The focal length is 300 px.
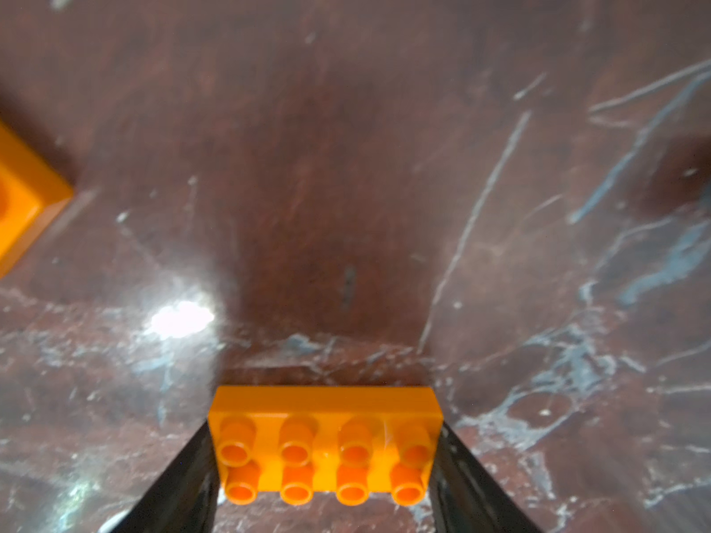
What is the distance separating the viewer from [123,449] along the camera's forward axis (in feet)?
0.301

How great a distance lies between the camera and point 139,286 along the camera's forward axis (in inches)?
2.75

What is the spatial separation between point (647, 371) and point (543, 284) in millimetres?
52

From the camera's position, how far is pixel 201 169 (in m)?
0.061

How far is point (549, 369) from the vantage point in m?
0.099

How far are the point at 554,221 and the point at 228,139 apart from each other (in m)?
0.078

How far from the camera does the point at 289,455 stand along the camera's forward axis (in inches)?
3.12

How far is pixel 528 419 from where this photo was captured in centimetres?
10.7

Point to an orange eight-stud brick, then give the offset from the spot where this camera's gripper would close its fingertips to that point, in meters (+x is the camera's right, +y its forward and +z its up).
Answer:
[325,454], offset (0.002, -0.011, 0.000)

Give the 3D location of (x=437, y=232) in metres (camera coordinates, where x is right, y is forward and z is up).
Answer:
(0.019, 0.075, 0.008)

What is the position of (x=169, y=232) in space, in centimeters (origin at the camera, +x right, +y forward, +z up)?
(-4.3, 6.5, 0.8)

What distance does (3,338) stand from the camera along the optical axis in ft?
0.230

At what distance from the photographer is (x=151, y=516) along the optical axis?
5.7 centimetres

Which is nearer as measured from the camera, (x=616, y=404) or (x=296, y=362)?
(x=296, y=362)

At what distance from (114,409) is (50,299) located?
0.037 m

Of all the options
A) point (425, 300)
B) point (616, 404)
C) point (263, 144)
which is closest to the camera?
point (263, 144)
